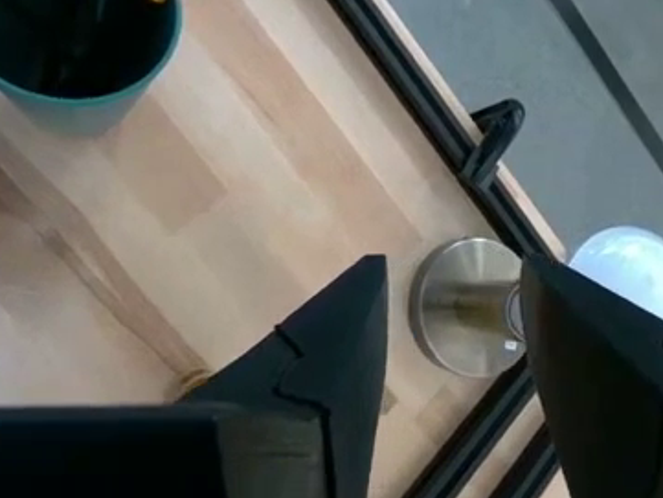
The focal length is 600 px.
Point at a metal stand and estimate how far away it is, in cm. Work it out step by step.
Position in the image: (463, 294)
Edge pixels: (461, 241), (469, 375)
Apparent size = √((469 - 461)² + (375 - 241)²) = 134 px
Actual size ≈ 9.3 cm
Distance = focal length × actual size / apparent size = 600 × 9.3 / 134 = 41.6 cm
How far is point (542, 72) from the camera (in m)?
1.637
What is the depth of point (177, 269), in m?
0.355
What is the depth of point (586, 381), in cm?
7.7
